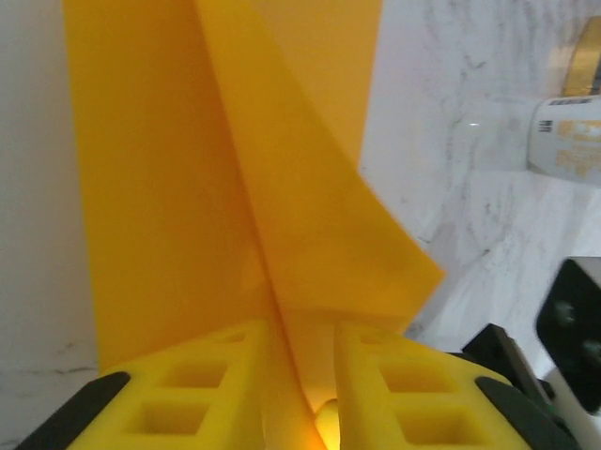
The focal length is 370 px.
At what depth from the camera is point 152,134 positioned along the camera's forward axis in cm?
7.7

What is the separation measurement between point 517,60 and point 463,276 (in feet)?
0.482

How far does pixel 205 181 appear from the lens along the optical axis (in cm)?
8.7

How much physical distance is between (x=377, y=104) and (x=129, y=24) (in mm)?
90

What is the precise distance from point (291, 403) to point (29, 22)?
125 mm

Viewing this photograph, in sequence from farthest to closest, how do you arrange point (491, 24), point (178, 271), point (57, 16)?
point (491, 24)
point (178, 271)
point (57, 16)

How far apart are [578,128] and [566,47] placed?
102 millimetres

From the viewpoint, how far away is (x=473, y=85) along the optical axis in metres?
0.195

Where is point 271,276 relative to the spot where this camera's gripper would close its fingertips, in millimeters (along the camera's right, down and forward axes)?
(-9, -15, 7)

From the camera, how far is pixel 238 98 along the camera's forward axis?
0.082m

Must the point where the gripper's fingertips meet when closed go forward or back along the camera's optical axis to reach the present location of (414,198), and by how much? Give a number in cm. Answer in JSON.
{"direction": "forward", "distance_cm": 7.9}

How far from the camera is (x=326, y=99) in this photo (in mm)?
115

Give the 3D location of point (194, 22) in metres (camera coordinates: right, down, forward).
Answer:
(-0.022, -0.043, 0.078)

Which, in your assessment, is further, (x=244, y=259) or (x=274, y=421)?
(x=274, y=421)

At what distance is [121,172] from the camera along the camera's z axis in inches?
2.93

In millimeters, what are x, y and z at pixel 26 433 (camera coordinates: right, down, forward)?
(-56, 43, 75)

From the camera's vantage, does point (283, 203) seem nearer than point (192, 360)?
No

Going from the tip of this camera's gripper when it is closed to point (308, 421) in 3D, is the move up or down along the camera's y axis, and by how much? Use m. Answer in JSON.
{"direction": "down", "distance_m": 0.043}

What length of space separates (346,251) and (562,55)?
0.346 m

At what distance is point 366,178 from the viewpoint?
0.142 metres

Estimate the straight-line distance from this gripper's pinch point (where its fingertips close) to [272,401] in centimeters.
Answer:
4.2

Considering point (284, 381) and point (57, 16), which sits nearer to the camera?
point (57, 16)

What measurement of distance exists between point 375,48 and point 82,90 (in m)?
0.096

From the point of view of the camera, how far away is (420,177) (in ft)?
0.573

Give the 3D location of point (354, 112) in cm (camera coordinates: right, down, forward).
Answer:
(1.9, -3.8, 12.7)

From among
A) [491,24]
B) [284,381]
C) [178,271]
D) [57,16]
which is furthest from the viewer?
[491,24]

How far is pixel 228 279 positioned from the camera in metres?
0.097
